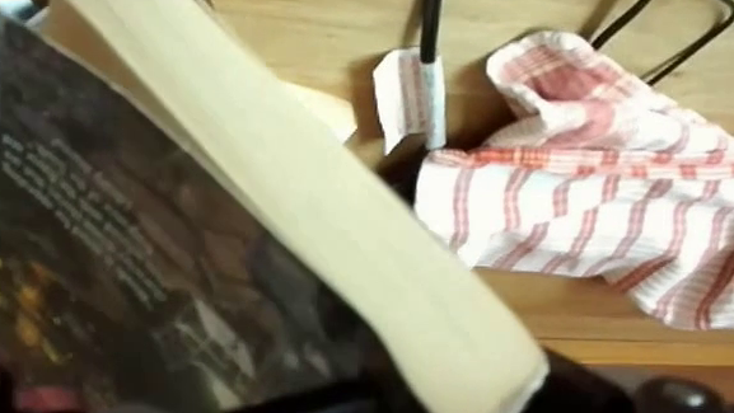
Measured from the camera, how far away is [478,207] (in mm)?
510

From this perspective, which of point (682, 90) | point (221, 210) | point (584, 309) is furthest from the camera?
point (584, 309)

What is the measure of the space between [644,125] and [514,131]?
0.064 meters

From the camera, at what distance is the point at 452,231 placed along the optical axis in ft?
1.670

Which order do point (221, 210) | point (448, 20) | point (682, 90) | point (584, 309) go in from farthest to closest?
point (584, 309), point (682, 90), point (448, 20), point (221, 210)

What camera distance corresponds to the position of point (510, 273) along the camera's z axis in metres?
0.623

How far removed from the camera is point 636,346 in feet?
2.399

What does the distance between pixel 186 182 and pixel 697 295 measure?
511mm

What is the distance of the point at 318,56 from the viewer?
1.390 feet

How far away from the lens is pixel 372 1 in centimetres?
40.0

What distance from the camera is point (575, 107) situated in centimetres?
44.1

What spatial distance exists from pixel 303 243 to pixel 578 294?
536 mm

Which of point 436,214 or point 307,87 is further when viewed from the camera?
point 436,214

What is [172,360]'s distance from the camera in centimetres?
16.3

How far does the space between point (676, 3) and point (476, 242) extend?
0.162 metres

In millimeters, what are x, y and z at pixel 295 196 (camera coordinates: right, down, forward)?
(-12, -2, 153)

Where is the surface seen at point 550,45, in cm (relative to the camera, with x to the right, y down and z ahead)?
(7.8, -7.0, 43.1)

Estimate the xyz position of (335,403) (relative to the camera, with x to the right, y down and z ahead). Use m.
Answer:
(-0.005, 0.028, 0.134)

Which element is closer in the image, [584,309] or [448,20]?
[448,20]

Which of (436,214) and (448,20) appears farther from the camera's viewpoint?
(436,214)

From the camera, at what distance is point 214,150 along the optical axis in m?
0.153

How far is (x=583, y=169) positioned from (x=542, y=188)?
28mm
